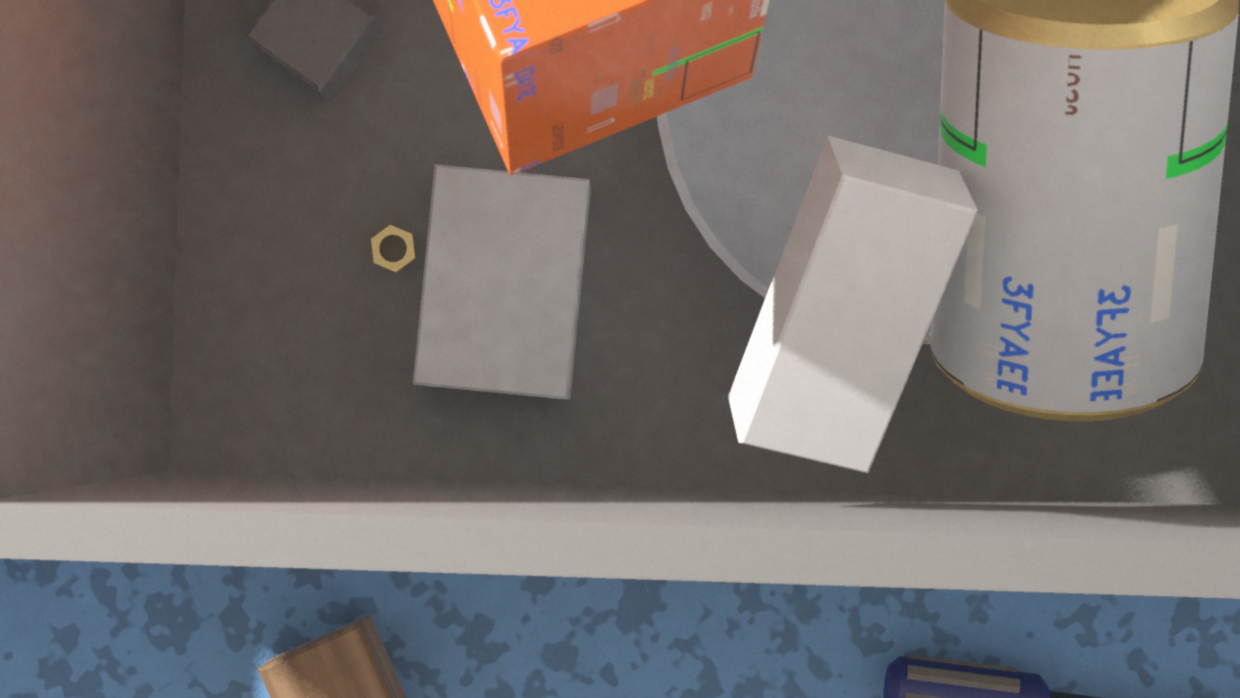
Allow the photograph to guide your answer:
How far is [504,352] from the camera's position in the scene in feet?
2.271

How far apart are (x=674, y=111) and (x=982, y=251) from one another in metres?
0.122

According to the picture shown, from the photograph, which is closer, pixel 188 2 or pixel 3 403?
pixel 3 403

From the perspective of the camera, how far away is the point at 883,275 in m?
0.589

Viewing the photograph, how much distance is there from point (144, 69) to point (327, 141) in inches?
2.93

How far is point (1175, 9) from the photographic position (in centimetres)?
57.7

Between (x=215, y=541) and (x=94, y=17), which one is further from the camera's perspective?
(x=94, y=17)

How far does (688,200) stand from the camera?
0.678 m

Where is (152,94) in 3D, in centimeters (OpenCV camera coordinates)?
(-13.7, -7.5, 68.5)

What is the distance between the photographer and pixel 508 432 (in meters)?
0.728

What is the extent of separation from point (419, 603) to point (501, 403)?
6.8 cm

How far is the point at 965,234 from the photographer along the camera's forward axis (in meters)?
0.585

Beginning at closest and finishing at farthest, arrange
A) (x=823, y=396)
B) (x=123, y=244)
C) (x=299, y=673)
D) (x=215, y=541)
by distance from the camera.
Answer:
(x=215, y=541), (x=823, y=396), (x=123, y=244), (x=299, y=673)

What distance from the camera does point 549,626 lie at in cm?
73.0

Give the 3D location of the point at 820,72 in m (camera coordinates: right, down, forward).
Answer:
(0.062, -0.086, 0.726)

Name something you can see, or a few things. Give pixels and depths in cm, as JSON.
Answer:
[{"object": "nut", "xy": [379, 242], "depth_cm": 72.2}]

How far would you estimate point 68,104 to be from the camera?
1.913ft

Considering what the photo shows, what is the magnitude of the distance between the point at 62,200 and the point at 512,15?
0.507 ft
